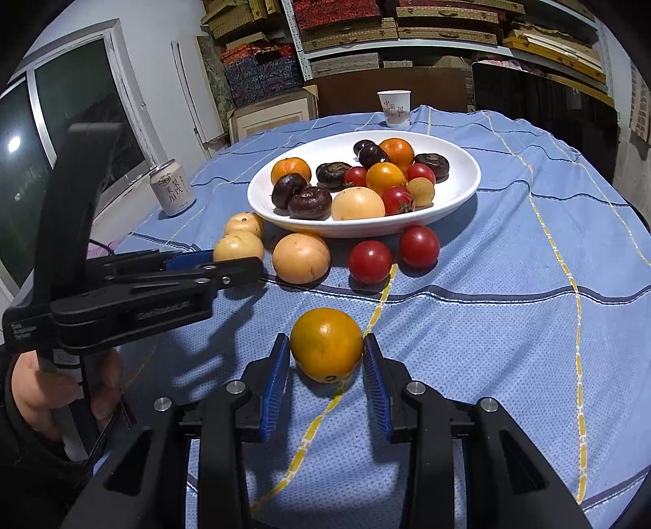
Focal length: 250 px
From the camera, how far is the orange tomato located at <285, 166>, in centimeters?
25.8 cm or so.
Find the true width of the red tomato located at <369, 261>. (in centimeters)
About 2.8 cm.
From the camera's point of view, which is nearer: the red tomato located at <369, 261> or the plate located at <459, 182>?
I'd say the red tomato.
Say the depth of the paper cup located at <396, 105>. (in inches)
Maybe 16.6 in.
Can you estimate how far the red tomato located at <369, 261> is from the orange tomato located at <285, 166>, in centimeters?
The distance is about 16.7 cm.
